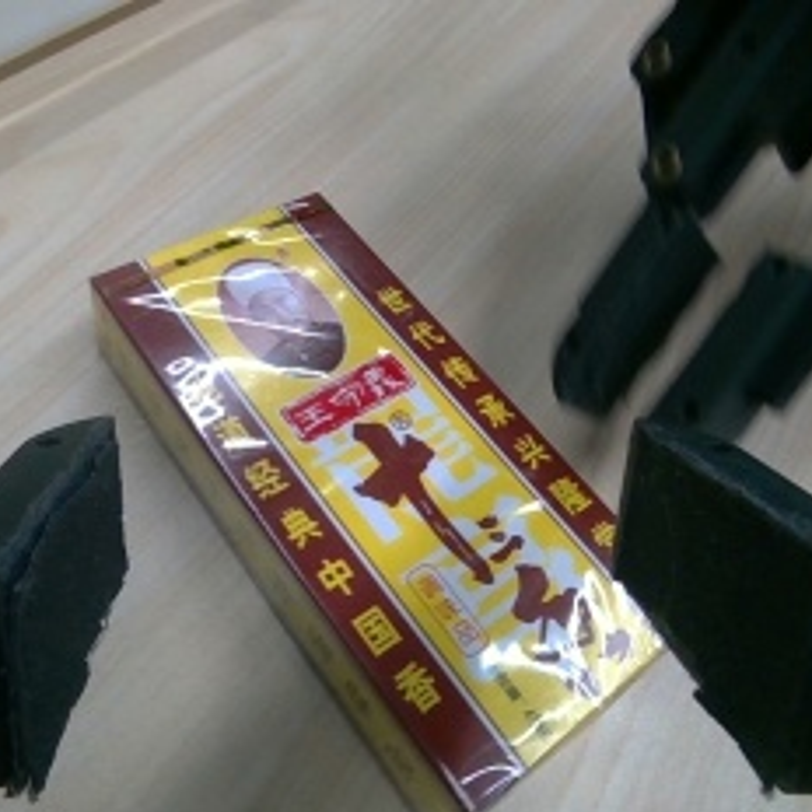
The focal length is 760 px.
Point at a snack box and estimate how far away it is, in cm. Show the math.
Position in the image: (421, 530)
Edge pixels: (211, 231), (565, 736)
Size in the image = √((565 - 211)² + (736 - 231)²) = 617 px
Real size ≈ 11.9 cm
Distance = focal length × real size / size in the image = 760 × 11.9 / 617 = 14.7 cm
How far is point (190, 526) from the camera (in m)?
0.155
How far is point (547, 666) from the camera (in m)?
0.125
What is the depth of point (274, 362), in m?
0.150
